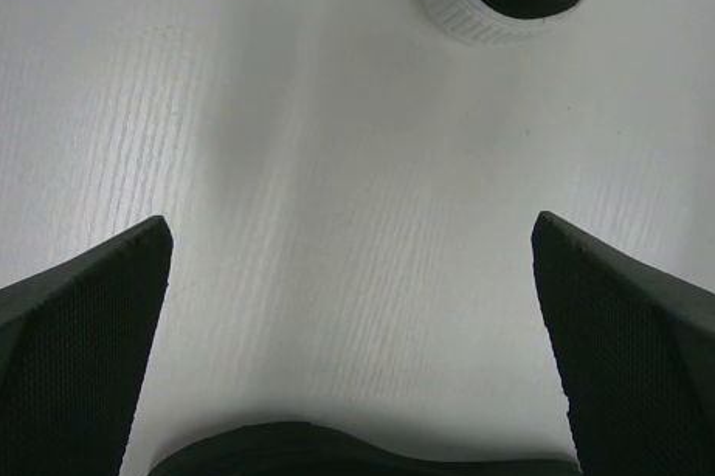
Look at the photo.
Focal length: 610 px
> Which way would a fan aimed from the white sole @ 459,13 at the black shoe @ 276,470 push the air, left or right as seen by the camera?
Left
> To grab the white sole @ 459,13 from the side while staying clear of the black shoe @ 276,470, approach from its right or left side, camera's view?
Right
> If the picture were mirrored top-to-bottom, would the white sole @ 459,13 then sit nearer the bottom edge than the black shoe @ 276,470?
Yes
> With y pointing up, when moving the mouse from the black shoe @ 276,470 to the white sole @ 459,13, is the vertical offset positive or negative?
Positive
